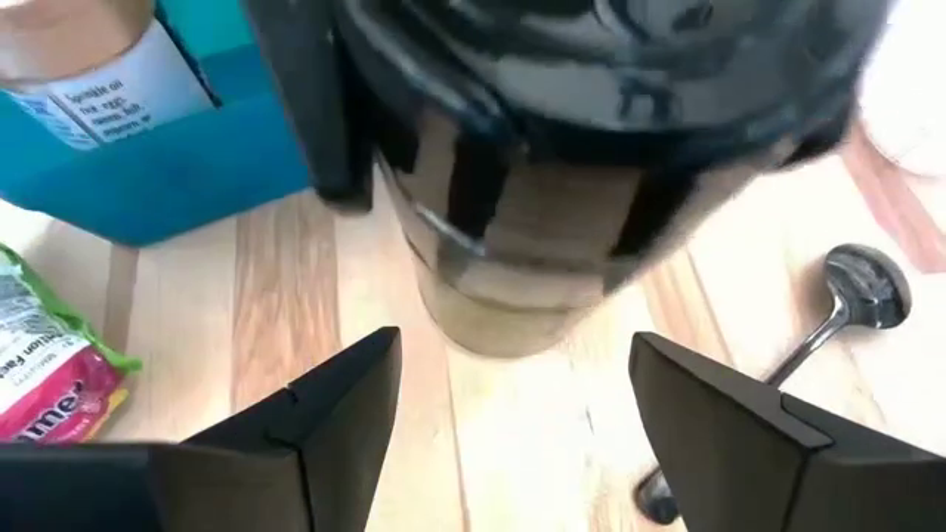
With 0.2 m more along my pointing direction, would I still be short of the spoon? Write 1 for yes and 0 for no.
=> 0
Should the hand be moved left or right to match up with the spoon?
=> For the spoon, it's right.
